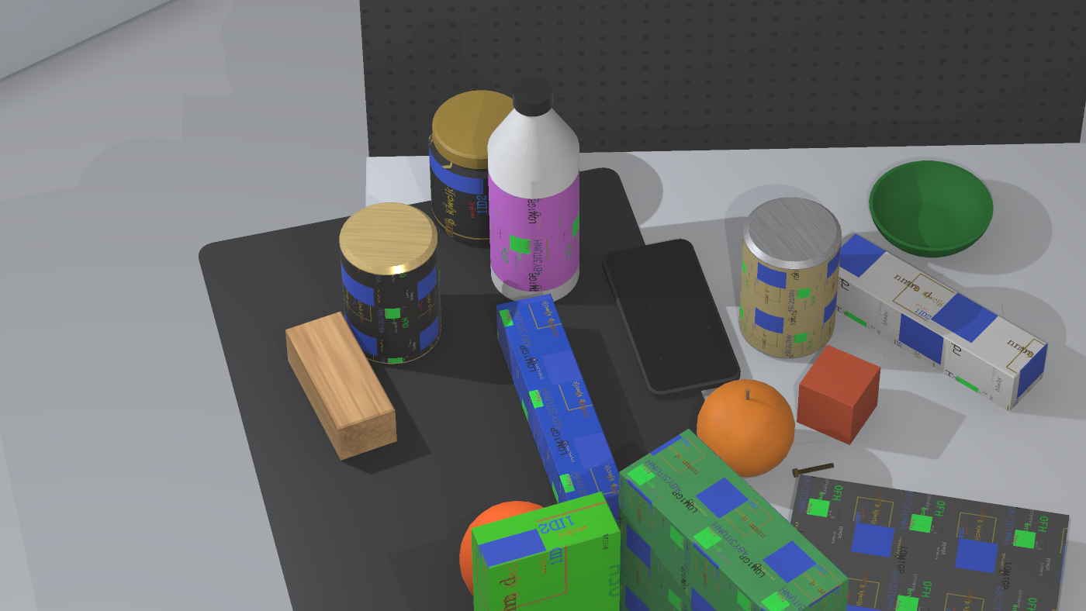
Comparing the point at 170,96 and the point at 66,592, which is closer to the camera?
the point at 66,592

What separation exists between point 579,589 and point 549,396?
0.272m

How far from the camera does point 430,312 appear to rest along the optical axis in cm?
277.0

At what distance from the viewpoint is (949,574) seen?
262.2 cm

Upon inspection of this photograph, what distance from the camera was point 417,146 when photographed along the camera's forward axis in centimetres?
325.5

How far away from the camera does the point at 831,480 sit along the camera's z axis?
8.794 feet

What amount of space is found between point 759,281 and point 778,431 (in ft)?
0.421

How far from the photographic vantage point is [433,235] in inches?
107.74

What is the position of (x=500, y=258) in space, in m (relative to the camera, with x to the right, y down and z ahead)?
(-0.033, -0.036, 2.814)

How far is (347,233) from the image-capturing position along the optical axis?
273.7 centimetres

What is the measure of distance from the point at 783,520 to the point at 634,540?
0.117 m

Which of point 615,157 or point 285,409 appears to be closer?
point 285,409

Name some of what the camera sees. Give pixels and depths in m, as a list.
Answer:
- bolt (811, 469): 2.720 m
- cube (838, 395): 2.715 m

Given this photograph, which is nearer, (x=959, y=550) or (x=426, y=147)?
(x=959, y=550)

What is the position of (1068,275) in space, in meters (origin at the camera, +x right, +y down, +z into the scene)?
(0.412, -0.023, 2.854)

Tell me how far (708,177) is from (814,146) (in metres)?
0.357

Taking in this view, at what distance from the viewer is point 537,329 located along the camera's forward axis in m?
2.765

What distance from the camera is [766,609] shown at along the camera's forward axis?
236.5 centimetres
